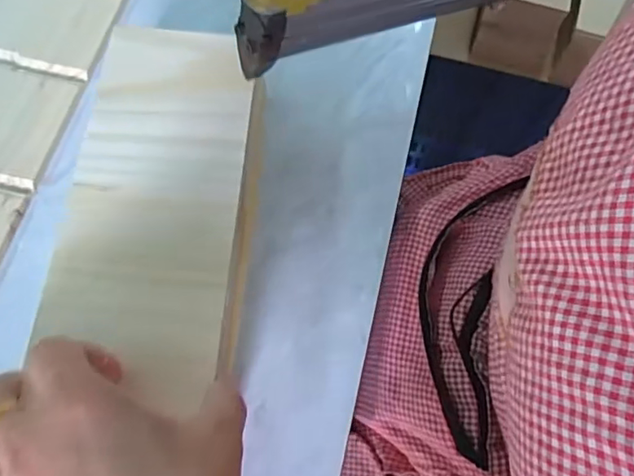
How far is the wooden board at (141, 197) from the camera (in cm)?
31.8
